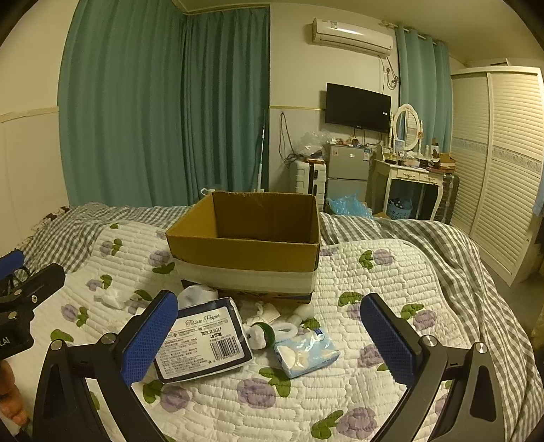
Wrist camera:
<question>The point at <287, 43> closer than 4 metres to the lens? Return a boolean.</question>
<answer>true</answer>
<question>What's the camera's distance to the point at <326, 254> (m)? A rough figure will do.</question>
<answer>around 0.42 metres</answer>
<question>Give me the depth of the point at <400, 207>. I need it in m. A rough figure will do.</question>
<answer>around 1.87 metres</answer>
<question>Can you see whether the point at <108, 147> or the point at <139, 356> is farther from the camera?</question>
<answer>the point at <108, 147></answer>
